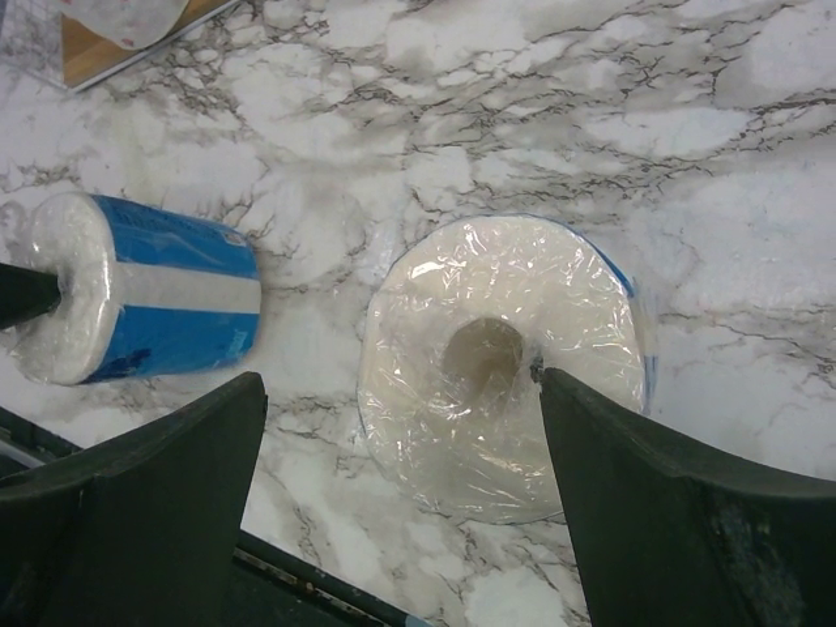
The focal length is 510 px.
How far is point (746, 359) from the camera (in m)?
0.238
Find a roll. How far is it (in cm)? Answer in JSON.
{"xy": [498, 299], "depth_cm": 18.1}
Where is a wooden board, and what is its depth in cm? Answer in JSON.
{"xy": [92, 55], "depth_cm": 44.5}
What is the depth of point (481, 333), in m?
0.183
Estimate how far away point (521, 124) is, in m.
0.292
